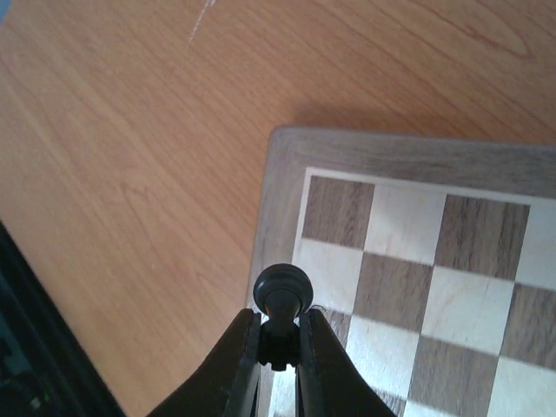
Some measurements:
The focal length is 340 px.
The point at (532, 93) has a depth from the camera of 0.149 meters.
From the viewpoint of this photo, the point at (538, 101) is 0.148 meters away.
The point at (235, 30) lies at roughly 0.202 meters from the camera.
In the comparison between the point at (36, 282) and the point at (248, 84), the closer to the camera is the point at (248, 84).
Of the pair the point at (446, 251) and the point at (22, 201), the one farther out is the point at (22, 201).
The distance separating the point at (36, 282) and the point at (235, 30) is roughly 0.251 meters.
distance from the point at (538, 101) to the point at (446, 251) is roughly 0.079 meters
